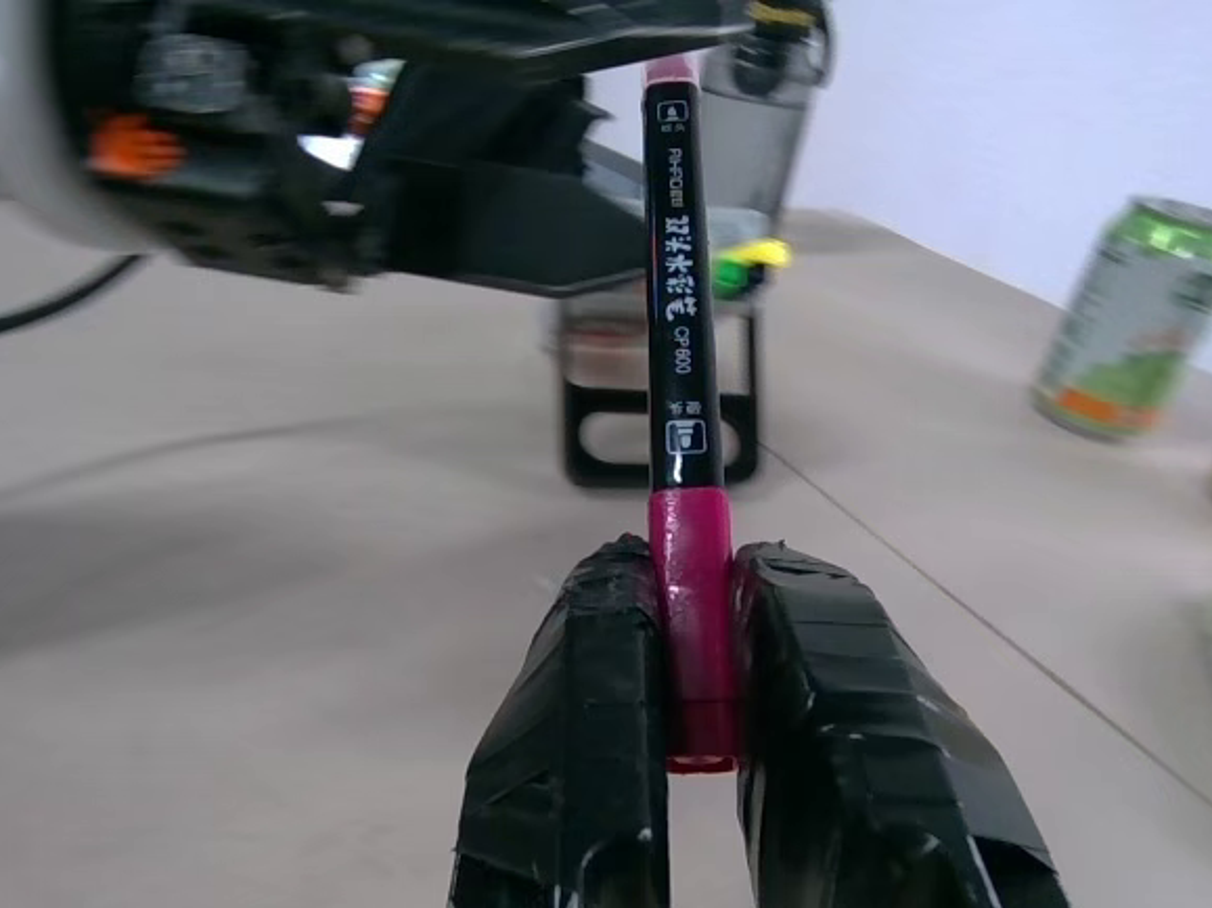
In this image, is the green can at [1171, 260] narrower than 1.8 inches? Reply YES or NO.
NO.

